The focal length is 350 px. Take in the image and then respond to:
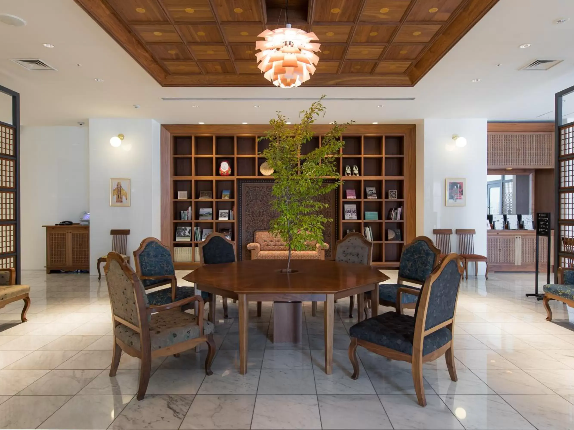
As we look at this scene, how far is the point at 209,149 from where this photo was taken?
8156mm

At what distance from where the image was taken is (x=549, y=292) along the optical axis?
4.30 metres

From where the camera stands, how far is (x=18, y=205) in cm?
500

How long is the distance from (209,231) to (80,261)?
2.72 m

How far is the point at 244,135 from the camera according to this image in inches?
311

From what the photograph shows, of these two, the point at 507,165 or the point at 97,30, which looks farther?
the point at 507,165

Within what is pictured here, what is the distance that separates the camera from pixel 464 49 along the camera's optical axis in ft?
13.1

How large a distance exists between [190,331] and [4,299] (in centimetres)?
280

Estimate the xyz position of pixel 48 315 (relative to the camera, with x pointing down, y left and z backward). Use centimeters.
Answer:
(129, 307, -456)

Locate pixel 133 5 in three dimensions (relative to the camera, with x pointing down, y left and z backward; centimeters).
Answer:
(-201, 148, -341)

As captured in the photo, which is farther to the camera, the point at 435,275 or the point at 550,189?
the point at 550,189

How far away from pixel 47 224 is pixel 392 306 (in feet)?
25.8

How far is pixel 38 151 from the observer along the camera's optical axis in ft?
26.3

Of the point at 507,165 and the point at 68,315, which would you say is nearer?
the point at 68,315

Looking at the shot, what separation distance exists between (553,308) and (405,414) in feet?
12.6

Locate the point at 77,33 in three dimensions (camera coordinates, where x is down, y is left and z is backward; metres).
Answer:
(-1.88, 2.18, -3.69)

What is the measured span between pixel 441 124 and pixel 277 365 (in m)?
6.05

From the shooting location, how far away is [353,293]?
9.90 ft

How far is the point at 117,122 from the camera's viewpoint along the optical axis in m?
7.12

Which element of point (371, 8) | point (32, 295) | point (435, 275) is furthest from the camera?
point (32, 295)

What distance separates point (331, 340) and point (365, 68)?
3745 millimetres

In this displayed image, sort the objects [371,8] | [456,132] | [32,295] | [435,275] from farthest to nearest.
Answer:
[456,132]
[32,295]
[371,8]
[435,275]

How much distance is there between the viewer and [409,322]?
9.15 feet
